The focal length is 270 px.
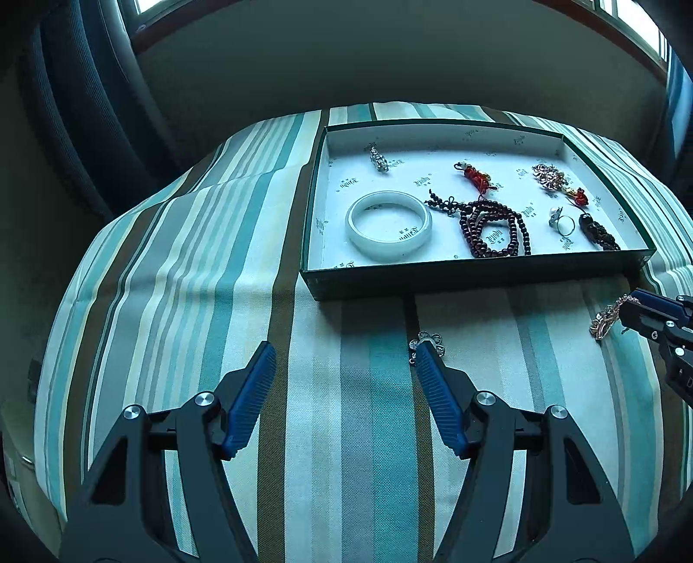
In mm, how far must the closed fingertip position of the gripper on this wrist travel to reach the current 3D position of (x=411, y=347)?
43

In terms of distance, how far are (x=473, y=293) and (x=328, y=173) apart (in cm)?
18.6

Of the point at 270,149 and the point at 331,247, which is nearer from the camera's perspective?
the point at 331,247

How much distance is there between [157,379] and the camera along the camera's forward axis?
15.5cm

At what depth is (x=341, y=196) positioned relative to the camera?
0.238 meters

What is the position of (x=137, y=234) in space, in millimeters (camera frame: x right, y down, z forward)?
(-282, -63, 271)

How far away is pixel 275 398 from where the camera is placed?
14.4cm

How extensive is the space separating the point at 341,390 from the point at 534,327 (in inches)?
5.20

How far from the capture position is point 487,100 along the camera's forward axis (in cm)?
55.5

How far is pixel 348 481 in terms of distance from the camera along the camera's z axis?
11.2 centimetres

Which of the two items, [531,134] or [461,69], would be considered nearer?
[531,134]

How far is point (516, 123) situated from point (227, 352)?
1.813ft

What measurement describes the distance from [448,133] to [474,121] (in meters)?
0.037

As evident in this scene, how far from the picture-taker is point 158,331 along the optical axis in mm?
179

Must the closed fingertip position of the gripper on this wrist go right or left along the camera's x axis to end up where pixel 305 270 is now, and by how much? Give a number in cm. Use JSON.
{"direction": "left", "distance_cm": 2.3}

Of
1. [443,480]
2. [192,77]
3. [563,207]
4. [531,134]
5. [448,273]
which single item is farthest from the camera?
[192,77]

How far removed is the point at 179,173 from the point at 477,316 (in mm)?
861

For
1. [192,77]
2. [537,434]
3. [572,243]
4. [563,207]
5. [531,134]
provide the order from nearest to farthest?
1. [537,434]
2. [572,243]
3. [563,207]
4. [531,134]
5. [192,77]

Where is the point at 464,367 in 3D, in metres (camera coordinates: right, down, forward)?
(0.069, 0.051, 0.139)

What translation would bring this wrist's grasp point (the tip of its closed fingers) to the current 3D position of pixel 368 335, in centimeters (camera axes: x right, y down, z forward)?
(1.3, -0.1, 2.9)

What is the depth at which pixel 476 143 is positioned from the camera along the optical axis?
0.873 feet

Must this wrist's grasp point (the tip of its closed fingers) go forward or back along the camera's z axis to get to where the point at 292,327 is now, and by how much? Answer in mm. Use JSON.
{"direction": "forward", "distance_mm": 40}

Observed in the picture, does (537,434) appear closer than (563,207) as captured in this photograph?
Yes

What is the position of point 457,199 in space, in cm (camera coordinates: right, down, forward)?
(9.9, -7.4, 21.9)

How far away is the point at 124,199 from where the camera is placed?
0.514m

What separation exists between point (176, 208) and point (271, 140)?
0.644 ft

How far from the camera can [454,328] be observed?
155mm
